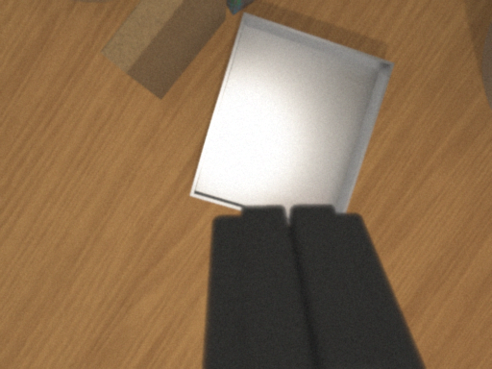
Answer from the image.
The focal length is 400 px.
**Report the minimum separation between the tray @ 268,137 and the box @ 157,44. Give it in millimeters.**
10 millimetres

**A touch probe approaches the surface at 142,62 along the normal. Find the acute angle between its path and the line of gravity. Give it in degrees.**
90 deg

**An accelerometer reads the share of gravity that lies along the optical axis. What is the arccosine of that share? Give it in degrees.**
7 deg

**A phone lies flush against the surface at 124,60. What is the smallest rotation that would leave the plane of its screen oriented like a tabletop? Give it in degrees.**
1 deg

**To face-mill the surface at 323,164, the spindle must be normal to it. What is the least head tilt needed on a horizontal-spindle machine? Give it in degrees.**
90 deg

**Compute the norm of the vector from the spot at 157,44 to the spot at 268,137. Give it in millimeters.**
102 millimetres

